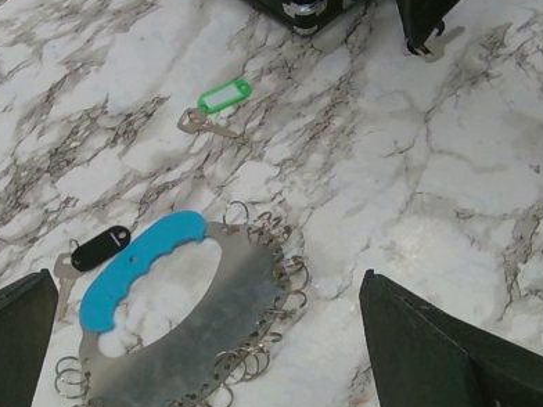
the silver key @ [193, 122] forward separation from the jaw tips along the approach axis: 27.9 centimeters.
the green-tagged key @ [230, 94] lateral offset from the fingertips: Right 0.8 centimeters.
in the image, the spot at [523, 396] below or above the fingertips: Below.
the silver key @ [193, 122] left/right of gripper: Left.
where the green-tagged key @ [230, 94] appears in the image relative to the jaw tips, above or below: Above.
